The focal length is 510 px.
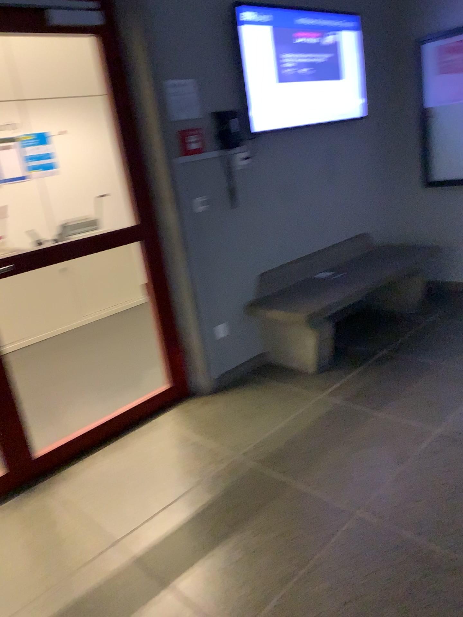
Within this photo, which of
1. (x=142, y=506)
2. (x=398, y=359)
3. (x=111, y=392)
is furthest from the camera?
(x=111, y=392)

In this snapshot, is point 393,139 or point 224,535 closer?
point 224,535

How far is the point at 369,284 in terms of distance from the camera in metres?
3.38

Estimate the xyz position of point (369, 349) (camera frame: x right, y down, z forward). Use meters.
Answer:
(0.92, 0.32, 3.40)

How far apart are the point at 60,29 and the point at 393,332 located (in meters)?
2.73

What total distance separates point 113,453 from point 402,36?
373cm

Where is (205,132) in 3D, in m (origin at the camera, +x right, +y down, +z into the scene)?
(-0.15, -0.98, 2.96)

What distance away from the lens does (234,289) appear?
10.9 feet

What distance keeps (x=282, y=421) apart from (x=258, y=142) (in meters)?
1.77

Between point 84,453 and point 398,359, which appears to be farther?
point 398,359

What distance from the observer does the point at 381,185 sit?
170 inches

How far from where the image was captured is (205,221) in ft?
10.1

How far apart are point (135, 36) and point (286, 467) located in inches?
88.9

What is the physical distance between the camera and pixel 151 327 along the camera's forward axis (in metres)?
3.02

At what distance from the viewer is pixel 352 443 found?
8.01ft

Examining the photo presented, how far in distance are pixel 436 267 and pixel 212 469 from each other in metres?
2.61

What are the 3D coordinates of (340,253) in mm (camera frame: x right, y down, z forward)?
(844, -375, 3941)

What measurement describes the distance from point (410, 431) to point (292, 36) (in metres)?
2.48

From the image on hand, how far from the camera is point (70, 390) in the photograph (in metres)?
3.52

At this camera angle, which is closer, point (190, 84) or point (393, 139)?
point (190, 84)

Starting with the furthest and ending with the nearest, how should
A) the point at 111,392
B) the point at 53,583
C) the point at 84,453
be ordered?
the point at 111,392 → the point at 84,453 → the point at 53,583

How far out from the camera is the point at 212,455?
8.27 feet

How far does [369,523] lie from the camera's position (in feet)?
6.36
